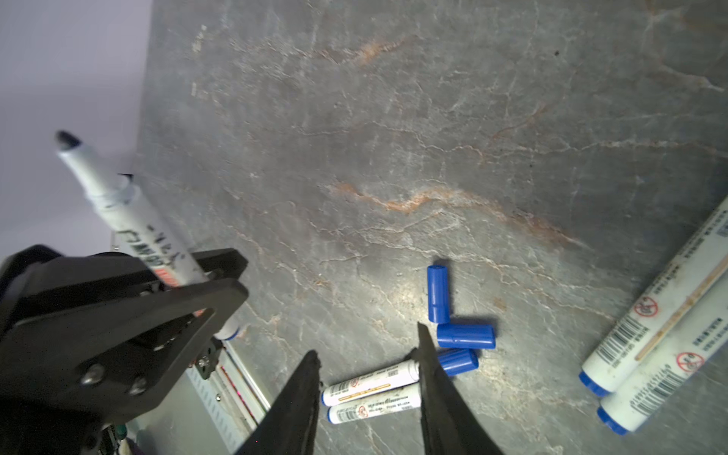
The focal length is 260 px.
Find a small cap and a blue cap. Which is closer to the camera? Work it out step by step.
Small cap: at (615, 427), depth ≈ 12.6 cm
Blue cap: at (438, 289), depth ≈ 16.8 cm
Compare the depths: 12.6 < 16.8
Closer: small cap
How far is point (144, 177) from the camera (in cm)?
44.6
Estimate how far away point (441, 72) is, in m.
0.168
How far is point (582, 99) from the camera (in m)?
0.132
